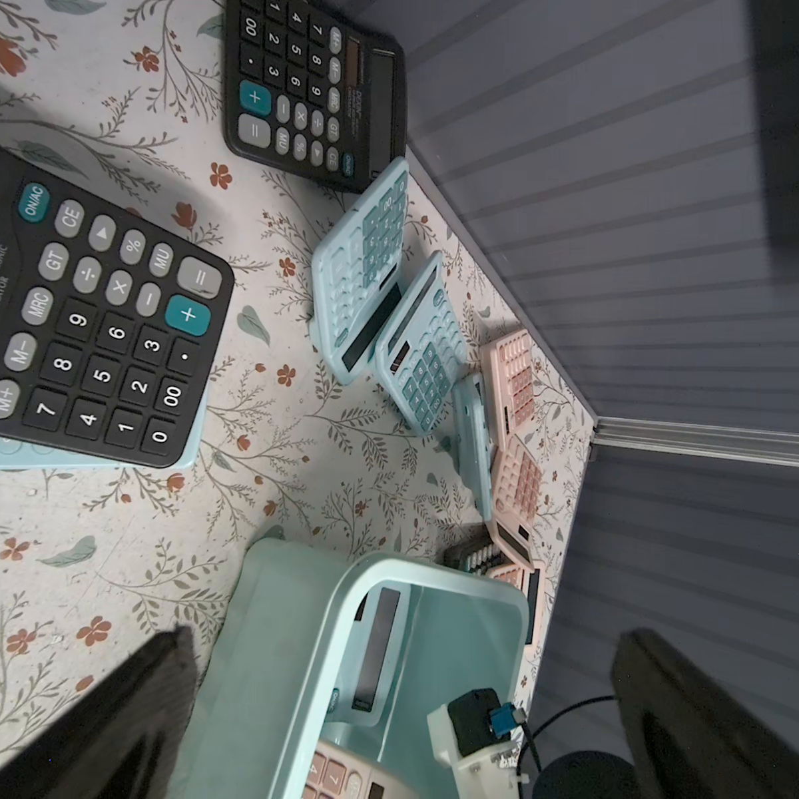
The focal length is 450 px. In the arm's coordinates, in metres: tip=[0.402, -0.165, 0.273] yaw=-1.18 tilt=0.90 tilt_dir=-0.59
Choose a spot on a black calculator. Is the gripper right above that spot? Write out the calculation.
Black calculator: pixel (8, 290)
Going straight down, the gripper lands at: (91, 485)
Offset right in the picture ~ -0.042 m
Offset up in the picture ~ 0.096 m
Picture right, in the arm's axes = (cos(yaw), sin(yaw)) = (cos(-1.18), sin(-1.18)) = (0.381, -0.925)
Picture up, in the arm's axes = (-sin(yaw), cos(yaw)) = (0.925, 0.381)
Move = offset right * picture right + offset up * picture up = -0.042 * (0.381, -0.925) + 0.096 * (0.925, 0.381) = (0.073, 0.075) m
Goal = tip + move = (0.402, -0.165) + (0.073, 0.075) = (0.475, -0.090) m
Distance to move = sqrt(0.073**2 + 0.075**2) = 0.105 m
Lined up (within 0.02 m)? 0.105 >= 0.02, so no
